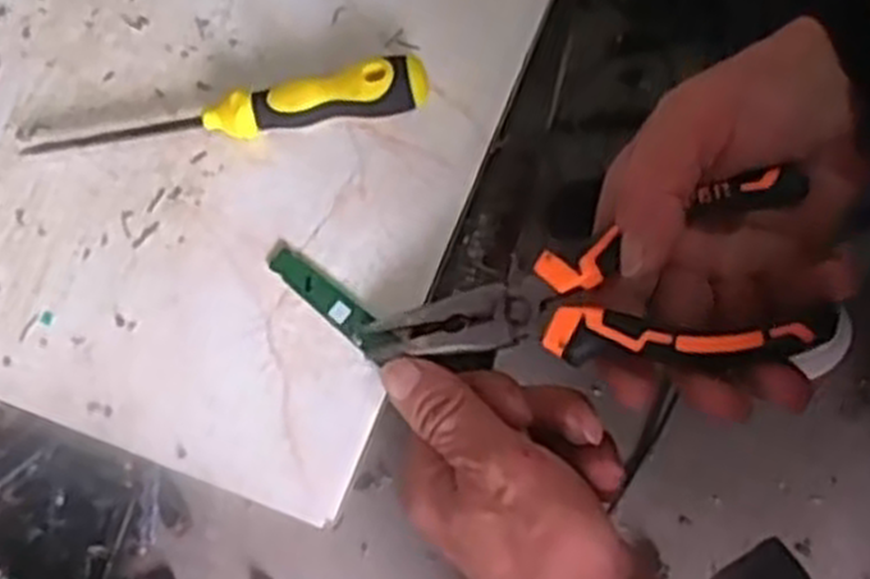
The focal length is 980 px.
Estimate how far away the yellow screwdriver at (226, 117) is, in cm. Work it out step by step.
Edges: (20, 148), (428, 78)
Physical size across the view ≈ 16.2 cm
Size in pixels = √((428 − 20)² + (148 − 78)²) = 414 px
Distance from the camera = focal length × physical size / size in pixels = 980 × 16.2 / 414 = 38.3 cm
